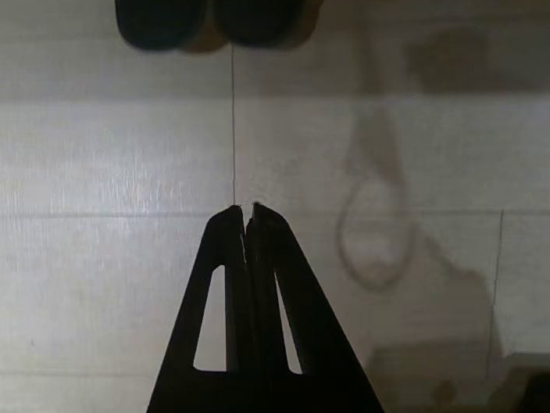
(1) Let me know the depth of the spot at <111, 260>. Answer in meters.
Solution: The depth is 0.561 m.
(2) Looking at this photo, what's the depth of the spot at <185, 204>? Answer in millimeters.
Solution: Estimated at 559 mm.
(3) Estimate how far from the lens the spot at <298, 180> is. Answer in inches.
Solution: It's 22.1 in away.
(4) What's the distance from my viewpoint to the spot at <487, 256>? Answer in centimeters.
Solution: The depth is 58.2 cm.
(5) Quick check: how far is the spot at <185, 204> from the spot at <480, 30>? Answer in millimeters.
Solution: Roughly 350 mm.
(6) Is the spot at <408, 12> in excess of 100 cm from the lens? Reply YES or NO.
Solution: NO.
